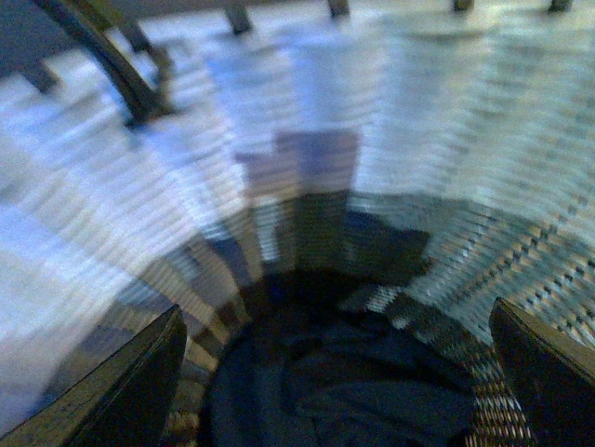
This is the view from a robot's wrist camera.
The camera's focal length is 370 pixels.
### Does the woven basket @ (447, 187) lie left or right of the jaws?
right

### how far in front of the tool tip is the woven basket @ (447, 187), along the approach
0.161 m

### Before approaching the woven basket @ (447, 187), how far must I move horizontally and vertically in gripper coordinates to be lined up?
right 0.095 m, down 0.035 m

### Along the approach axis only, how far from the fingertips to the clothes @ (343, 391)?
0.140 m

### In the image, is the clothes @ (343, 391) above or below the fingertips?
below

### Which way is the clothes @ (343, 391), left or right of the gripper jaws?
right

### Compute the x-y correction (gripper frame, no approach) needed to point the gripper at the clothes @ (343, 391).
right 0.033 m, down 0.226 m

